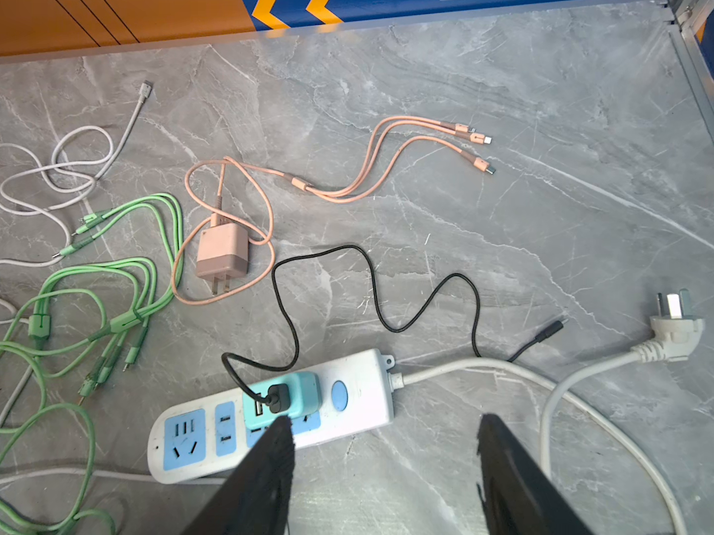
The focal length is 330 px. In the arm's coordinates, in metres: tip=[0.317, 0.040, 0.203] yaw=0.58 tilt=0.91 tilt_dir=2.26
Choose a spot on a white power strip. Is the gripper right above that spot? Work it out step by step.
White power strip: at (200, 437)
Spot straight below the gripper: (419, 418)
Offset right in the picture ≈ -0.168 m
Offset up in the picture ≈ -0.013 m
Picture right, in the arm's axes = (cos(yaw), sin(yaw)) = (cos(0.58), sin(0.58)) = (0.836, 0.548)
Picture up, in the arm's axes = (-sin(yaw), cos(yaw)) = (-0.548, 0.836)
Move = offset right · picture right + offset up · picture up = -0.168 · (0.836, 0.548) + (-0.013) · (-0.548, 0.836) = (-0.133, -0.103) m
Target = tip + move = (0.317, 0.040) + (-0.133, -0.103) = (0.184, -0.063) m
Distance to move = √((-0.133)² + (-0.103)²) = 0.168 m
Lined up (within 0.02 m)? 0.168 ≥ 0.02, so no
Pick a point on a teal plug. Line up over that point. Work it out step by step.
Teal plug: at (302, 397)
Spot straight below the gripper: (419, 418)
Offset right in the picture ≈ -0.072 m
Offset up in the picture ≈ 0.012 m
Picture right, in the arm's axes = (cos(yaw), sin(yaw)) = (cos(0.58), sin(0.58)) = (0.836, 0.548)
Picture up, in the arm's axes = (-sin(yaw), cos(yaw)) = (-0.548, 0.836)
Move = offset right · picture right + offset up · picture up = -0.072 · (0.836, 0.548) + 0.012 · (-0.548, 0.836) = (-0.067, -0.029) m
Target = tip + move = (0.317, 0.040) + (-0.067, -0.029) = (0.250, 0.011) m
Distance to move = √((-0.067)² + (-0.029)²) = 0.073 m
Lined up before moving (within 0.02 m)? 0.073 ≥ 0.02, so no
